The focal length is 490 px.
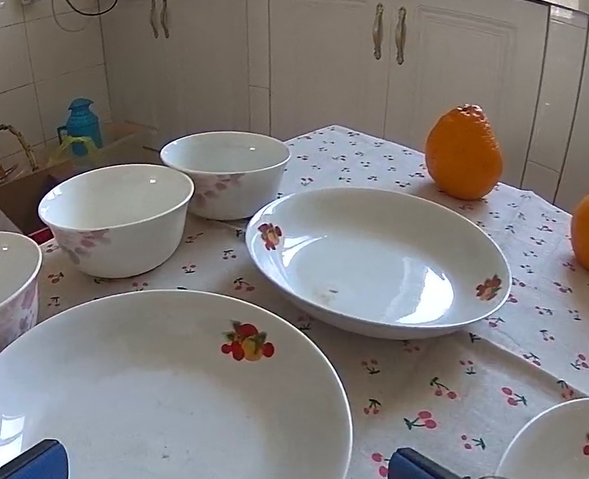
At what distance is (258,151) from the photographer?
0.45 m

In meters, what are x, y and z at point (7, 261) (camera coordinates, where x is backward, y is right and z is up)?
(-0.284, -0.184, -0.008)

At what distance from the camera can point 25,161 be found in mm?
1478

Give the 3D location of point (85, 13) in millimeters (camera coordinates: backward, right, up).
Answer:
(-1675, -762, 914)

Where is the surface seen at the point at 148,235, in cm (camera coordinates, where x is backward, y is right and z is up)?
(-31.1, -9.3, 0.4)

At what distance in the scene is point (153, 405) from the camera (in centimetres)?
23.3

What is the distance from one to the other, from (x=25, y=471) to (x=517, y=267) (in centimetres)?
38.6

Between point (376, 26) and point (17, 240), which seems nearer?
point (17, 240)

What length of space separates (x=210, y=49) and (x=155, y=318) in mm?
1395

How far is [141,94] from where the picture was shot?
1.79 meters

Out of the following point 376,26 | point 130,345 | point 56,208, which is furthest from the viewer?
point 376,26

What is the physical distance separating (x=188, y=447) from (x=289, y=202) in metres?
0.21

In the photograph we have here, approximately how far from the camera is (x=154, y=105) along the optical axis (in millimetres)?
1768

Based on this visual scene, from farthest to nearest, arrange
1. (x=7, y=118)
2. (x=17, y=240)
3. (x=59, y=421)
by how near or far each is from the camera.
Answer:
(x=7, y=118) → (x=17, y=240) → (x=59, y=421)

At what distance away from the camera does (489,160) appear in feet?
1.50

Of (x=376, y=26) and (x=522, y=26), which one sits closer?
(x=522, y=26)

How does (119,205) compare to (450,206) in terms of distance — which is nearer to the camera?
(119,205)

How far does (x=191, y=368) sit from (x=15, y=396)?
0.10 meters

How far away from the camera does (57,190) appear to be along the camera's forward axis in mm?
347

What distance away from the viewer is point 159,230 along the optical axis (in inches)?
12.44

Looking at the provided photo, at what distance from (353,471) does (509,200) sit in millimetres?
387

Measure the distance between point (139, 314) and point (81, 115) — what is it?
1.59 metres

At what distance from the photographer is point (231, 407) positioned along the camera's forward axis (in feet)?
0.78
